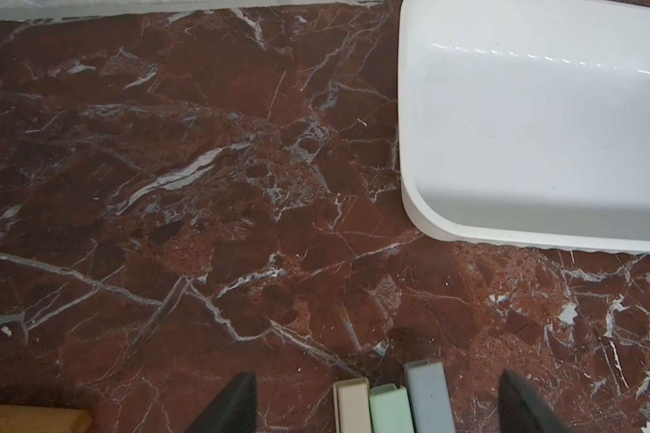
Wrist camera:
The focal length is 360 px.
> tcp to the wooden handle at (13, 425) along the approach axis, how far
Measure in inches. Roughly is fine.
Still 3 in.
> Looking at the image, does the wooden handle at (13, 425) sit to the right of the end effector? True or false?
False.
